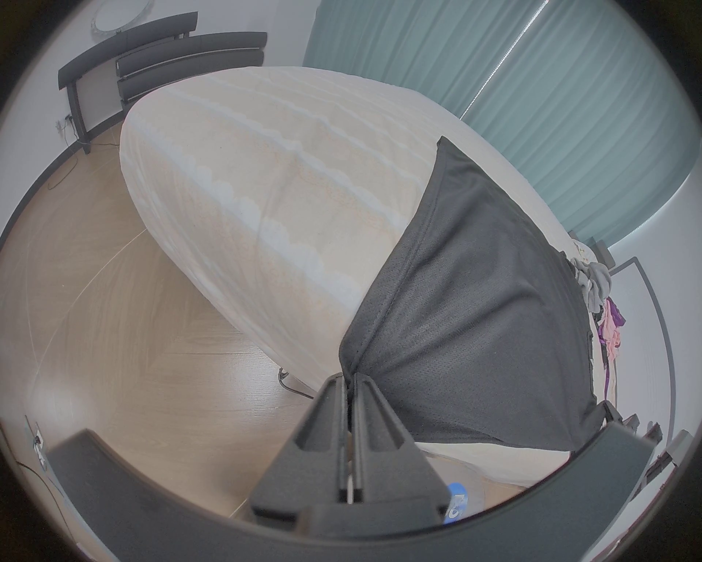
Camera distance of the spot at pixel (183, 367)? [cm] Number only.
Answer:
35.2
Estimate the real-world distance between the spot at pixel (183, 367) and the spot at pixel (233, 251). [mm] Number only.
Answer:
466
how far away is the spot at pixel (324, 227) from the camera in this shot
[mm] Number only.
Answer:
123
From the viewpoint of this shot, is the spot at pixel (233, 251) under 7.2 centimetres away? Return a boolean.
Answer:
False
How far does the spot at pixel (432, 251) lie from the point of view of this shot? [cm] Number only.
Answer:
13.4
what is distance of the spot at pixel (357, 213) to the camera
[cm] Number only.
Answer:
13.6
